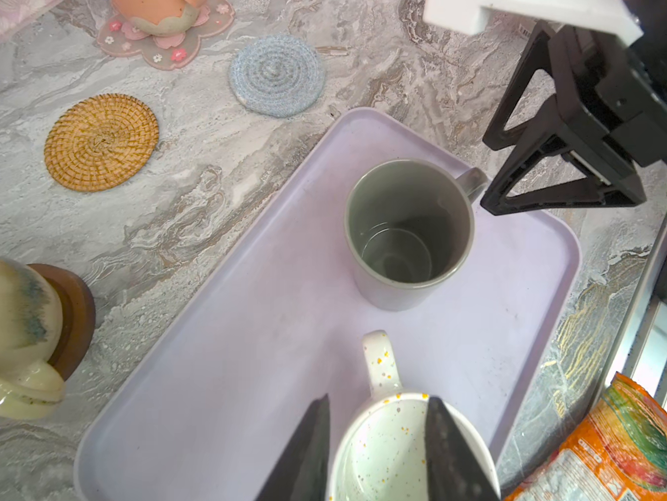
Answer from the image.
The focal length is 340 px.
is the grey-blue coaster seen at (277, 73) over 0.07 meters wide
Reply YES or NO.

YES

